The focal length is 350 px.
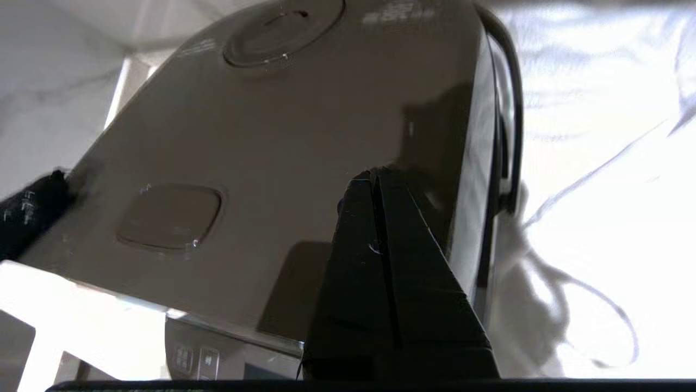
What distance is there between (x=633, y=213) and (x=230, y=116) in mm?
346

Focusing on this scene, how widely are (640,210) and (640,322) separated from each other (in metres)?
0.096

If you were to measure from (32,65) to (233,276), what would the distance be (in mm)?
687

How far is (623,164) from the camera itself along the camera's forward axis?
318mm

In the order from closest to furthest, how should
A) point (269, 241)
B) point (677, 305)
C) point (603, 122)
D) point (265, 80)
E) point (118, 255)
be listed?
point (269, 241) → point (118, 255) → point (265, 80) → point (677, 305) → point (603, 122)

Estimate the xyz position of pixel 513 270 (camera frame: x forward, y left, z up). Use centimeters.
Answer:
(34.3, -15.9, -7.1)

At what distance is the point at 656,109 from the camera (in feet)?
1.025

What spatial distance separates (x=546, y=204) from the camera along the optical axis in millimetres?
338

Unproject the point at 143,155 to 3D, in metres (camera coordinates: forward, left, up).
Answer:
(0.209, 0.126, 0.026)

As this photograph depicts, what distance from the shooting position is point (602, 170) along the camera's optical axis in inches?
12.73

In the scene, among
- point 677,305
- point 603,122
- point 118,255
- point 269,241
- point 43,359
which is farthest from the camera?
point 43,359

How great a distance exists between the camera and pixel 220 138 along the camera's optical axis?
0.627ft

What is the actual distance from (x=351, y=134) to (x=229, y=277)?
8.1 cm

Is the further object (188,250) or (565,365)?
(565,365)

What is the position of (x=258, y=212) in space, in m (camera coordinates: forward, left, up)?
(0.155, 0.042, -0.006)

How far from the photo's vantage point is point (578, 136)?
0.334 meters

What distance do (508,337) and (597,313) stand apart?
0.260ft

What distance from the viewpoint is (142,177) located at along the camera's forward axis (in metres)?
0.198

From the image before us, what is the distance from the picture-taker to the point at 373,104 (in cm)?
16.5

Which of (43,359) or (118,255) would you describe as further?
(43,359)

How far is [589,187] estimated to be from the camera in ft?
1.069

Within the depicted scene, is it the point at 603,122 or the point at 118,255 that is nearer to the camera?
the point at 118,255

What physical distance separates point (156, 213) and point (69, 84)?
0.634m
